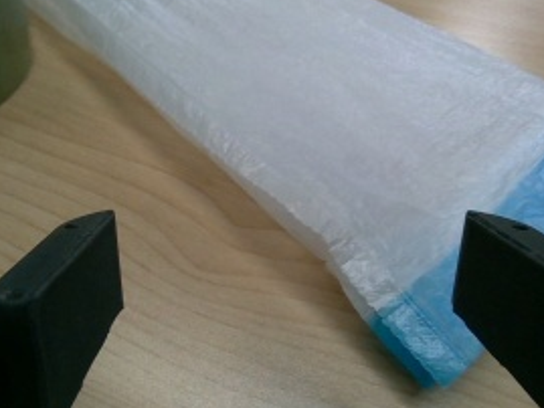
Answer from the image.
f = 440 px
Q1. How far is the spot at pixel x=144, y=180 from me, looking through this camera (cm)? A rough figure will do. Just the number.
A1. 18

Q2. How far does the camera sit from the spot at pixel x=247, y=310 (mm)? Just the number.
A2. 148

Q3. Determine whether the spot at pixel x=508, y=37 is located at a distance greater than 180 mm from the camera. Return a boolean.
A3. True

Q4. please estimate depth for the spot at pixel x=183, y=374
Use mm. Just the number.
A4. 131

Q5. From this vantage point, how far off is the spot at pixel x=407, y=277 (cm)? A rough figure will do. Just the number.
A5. 15

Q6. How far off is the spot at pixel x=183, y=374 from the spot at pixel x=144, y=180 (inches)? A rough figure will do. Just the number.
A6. 3

